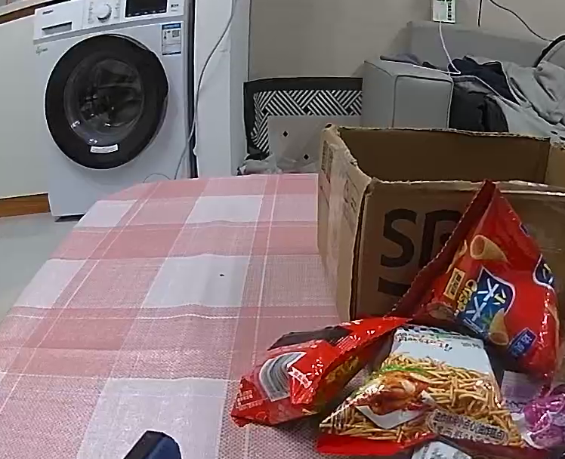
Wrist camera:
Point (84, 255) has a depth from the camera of 1.6 feet.
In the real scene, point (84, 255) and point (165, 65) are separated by 5.1 feet, point to point.
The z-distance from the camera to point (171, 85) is 6.2 feet.
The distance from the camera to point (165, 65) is 6.0 feet.
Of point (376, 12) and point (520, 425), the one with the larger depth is point (376, 12).
